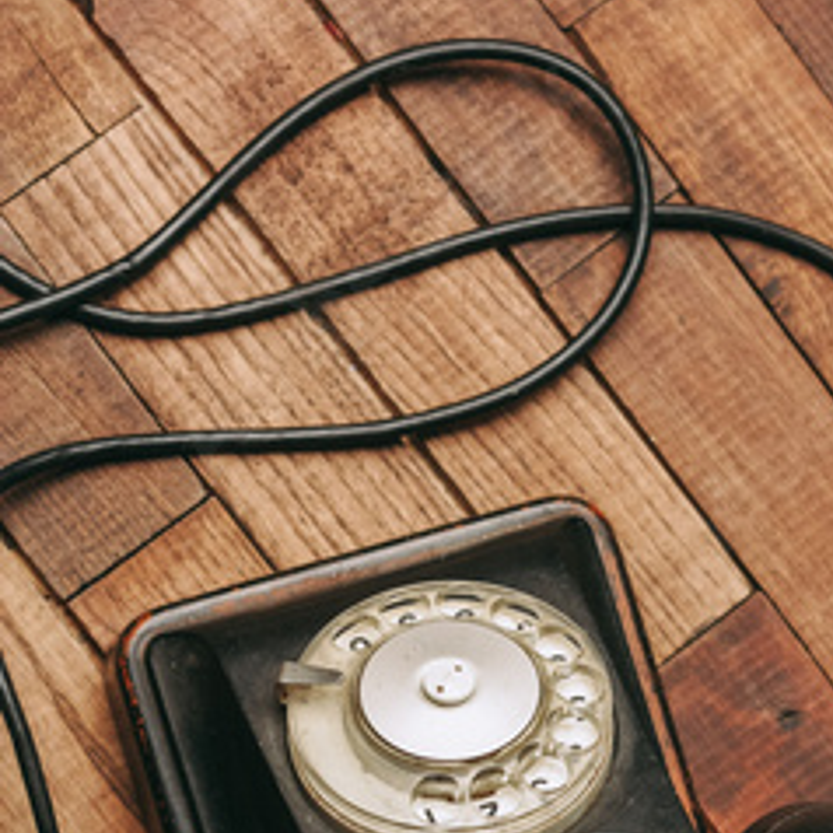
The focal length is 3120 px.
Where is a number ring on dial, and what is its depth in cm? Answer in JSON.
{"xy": [449, 719], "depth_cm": 74.5}
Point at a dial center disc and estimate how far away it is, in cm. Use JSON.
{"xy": [449, 691], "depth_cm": 74.4}
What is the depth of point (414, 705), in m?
0.746
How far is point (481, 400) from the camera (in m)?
0.867
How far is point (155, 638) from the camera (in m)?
0.807
